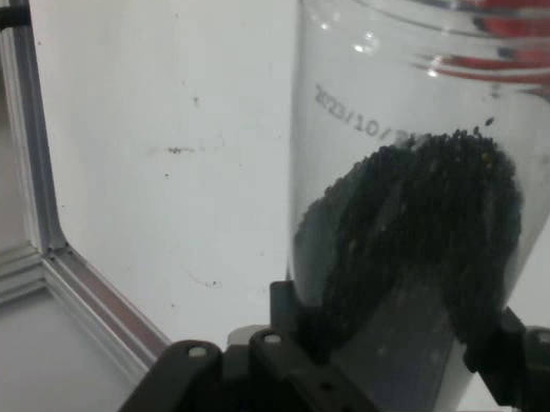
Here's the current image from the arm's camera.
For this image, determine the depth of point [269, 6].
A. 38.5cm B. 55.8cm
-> A. 38.5cm
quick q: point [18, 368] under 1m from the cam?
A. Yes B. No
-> A. Yes
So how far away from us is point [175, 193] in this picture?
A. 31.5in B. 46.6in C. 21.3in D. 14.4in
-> C. 21.3in
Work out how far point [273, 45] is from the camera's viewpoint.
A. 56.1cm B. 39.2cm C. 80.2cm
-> B. 39.2cm
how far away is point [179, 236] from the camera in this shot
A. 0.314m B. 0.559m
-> B. 0.559m
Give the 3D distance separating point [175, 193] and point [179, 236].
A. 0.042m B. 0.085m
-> A. 0.042m
